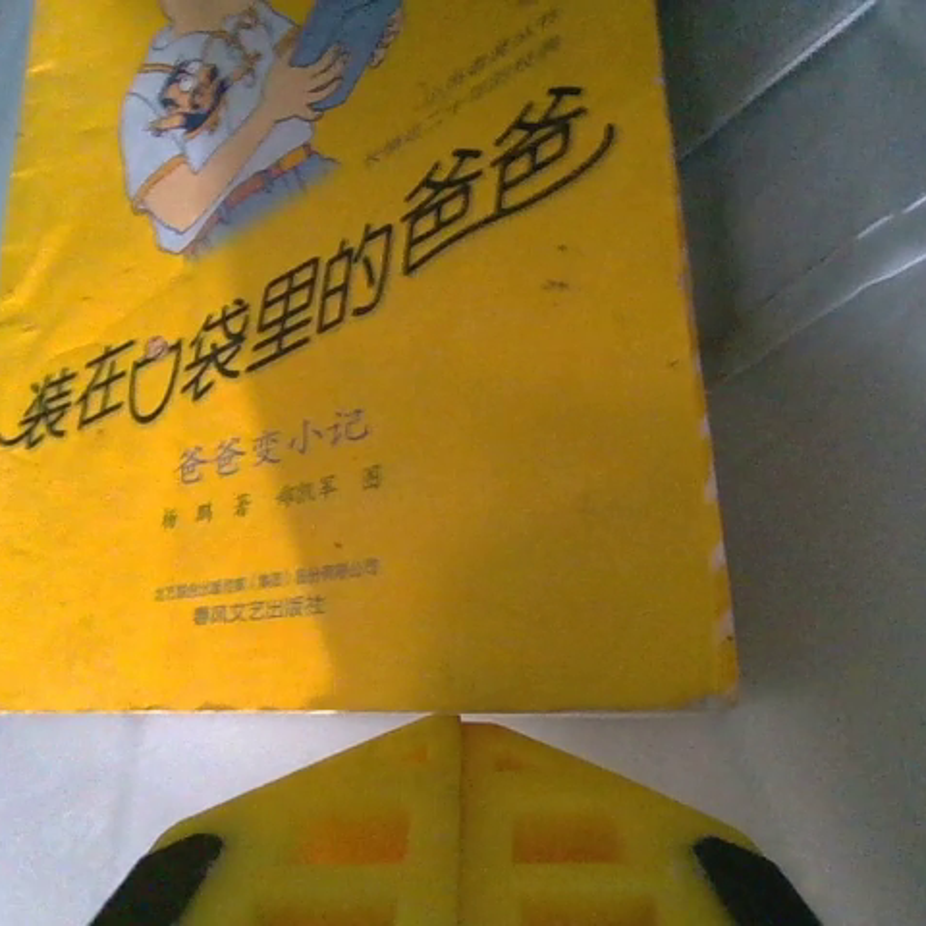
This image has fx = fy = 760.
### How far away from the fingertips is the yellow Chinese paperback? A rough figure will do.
5 centimetres

